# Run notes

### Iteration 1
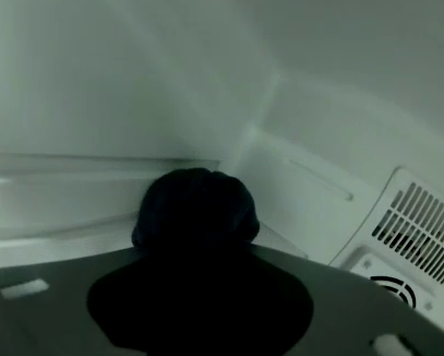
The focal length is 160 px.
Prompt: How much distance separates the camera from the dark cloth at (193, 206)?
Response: 101 mm


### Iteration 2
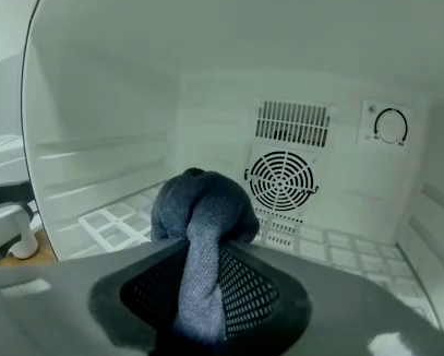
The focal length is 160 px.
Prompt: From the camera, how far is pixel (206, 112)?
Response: 227 mm


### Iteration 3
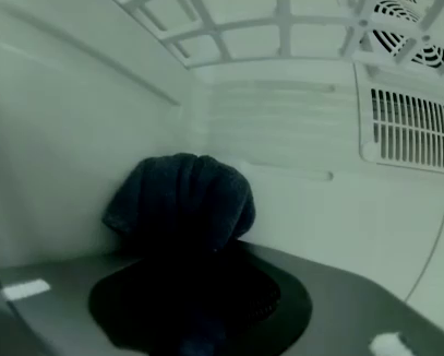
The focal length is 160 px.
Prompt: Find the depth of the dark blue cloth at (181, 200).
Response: 96 mm

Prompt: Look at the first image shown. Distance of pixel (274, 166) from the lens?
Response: 132 mm

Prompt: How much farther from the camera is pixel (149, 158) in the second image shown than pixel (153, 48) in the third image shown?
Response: 154 mm


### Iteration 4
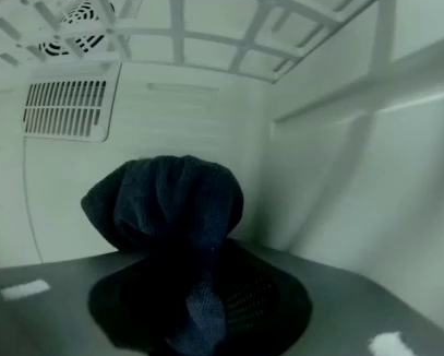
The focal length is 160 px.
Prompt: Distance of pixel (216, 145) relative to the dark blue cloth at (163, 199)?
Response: 59 mm

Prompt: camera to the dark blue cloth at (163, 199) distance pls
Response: 86 mm

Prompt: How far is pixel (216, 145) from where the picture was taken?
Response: 123 mm

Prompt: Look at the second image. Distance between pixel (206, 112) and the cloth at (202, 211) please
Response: 170 mm


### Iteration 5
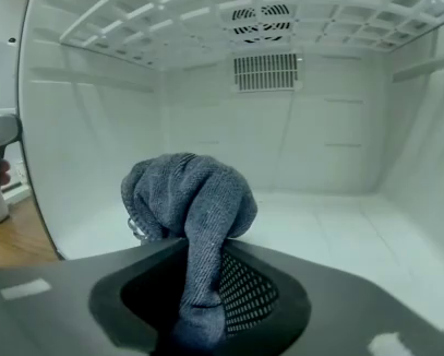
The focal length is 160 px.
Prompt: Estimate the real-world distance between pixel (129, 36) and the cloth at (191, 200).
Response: 173 mm

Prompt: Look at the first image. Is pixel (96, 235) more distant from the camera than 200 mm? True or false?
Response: False

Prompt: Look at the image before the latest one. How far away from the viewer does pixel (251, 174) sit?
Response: 122 mm

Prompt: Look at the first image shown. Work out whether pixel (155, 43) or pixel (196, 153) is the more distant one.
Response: Pixel (196, 153)

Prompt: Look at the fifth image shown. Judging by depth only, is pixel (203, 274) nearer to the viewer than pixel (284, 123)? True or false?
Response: True

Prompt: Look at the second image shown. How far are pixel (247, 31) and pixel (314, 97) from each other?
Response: 116 mm

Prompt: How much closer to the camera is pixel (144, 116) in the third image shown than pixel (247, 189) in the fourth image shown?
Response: 48 mm

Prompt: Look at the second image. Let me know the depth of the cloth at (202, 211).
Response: 102 mm

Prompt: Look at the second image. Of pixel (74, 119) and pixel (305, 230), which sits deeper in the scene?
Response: Pixel (305, 230)

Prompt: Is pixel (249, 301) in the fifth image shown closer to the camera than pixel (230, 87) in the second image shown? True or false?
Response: True

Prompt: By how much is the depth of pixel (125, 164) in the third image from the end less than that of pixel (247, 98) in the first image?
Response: 32 mm

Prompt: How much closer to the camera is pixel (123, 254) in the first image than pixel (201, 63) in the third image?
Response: 22 mm

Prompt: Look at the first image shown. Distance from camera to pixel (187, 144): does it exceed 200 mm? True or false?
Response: False

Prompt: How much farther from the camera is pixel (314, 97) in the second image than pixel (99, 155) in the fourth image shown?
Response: 66 mm

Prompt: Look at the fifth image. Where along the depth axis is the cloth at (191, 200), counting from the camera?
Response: 100 mm

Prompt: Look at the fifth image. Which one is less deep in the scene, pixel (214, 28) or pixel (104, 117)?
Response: Pixel (214, 28)

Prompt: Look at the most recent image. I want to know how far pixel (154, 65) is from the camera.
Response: 209 mm

